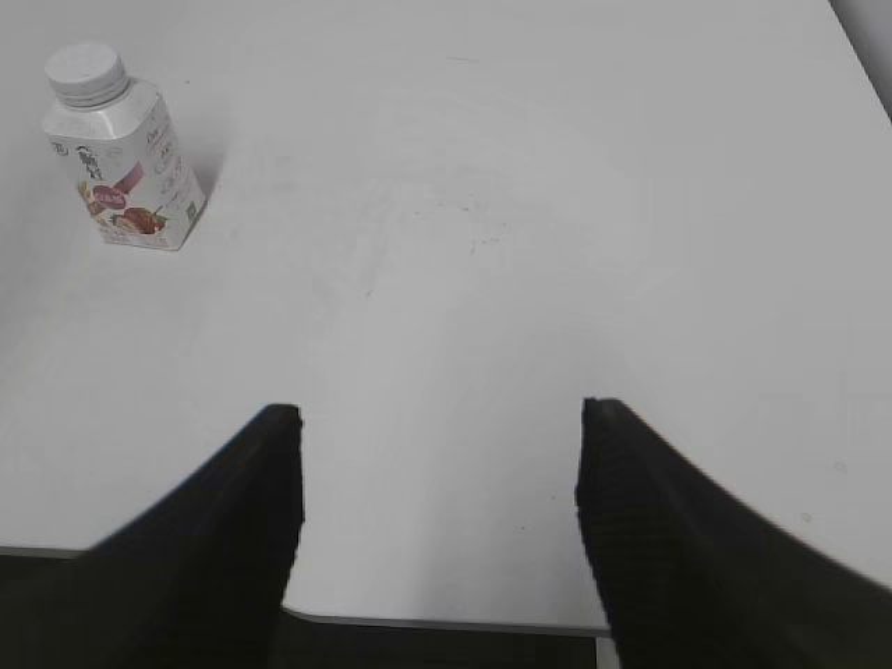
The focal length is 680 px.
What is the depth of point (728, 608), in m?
0.07
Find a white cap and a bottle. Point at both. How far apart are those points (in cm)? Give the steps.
White cap: pixel (88, 75), depth ≈ 37.2 cm
Bottle: pixel (106, 124), depth ≈ 38.6 cm
Offset across the image ≈ 2.3 cm
Depth offset = 38.6 − 37.2 = 1.4 cm
Total distance = √(offset across the image² + depth offset²) = √(2.3² + 1.4²) = 2.7 cm
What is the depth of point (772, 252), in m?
0.45
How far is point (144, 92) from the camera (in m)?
0.40
